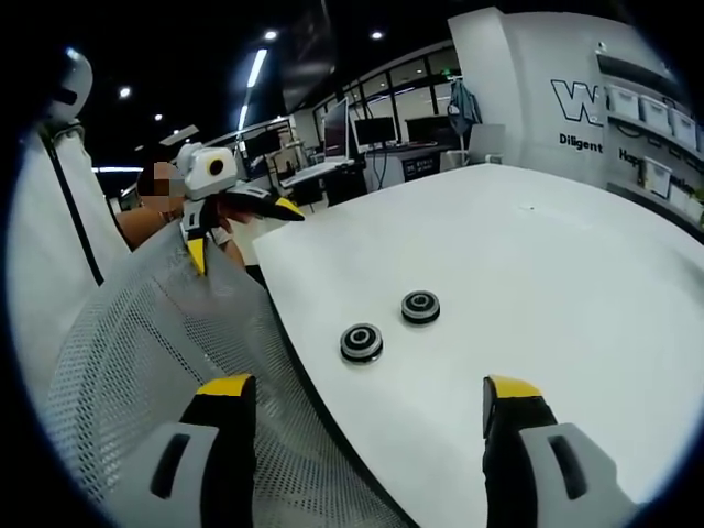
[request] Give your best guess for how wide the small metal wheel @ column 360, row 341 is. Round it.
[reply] about 4 cm
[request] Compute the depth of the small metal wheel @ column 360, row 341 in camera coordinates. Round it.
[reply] about 22 cm
